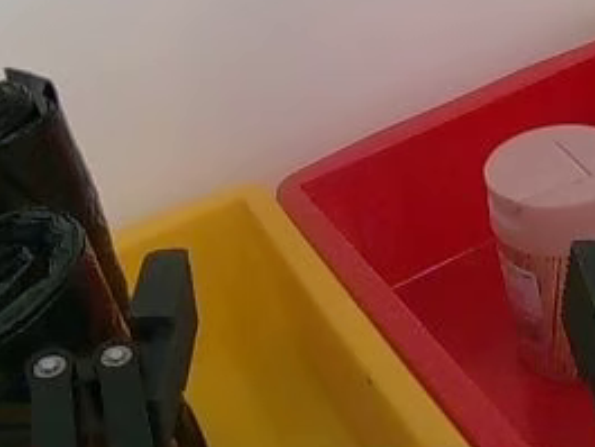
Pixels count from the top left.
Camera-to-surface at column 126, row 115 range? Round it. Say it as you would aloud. fourteen inches
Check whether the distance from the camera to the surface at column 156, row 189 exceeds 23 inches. nope
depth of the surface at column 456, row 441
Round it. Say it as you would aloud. nine inches
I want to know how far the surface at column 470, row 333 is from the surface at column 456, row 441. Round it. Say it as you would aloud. five inches
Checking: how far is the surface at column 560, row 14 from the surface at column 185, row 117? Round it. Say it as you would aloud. seven inches
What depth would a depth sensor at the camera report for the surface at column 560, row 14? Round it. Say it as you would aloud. sixteen inches
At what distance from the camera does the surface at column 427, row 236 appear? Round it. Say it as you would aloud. fifteen inches
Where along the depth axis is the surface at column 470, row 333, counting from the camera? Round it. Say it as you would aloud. fourteen inches
